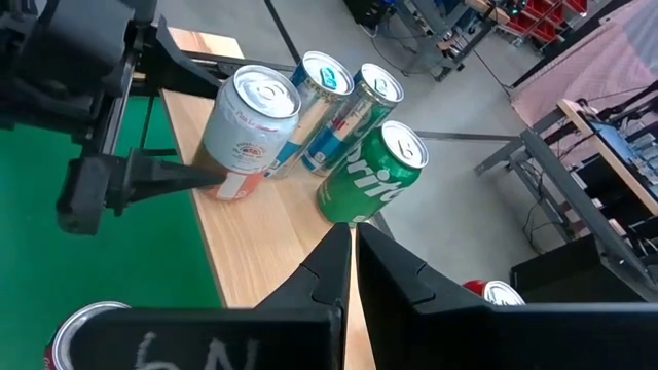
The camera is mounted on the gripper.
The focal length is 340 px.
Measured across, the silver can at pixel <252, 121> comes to 0.06m.
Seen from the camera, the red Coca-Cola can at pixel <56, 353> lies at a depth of 0.22m.
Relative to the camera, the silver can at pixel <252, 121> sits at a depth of 0.24m.
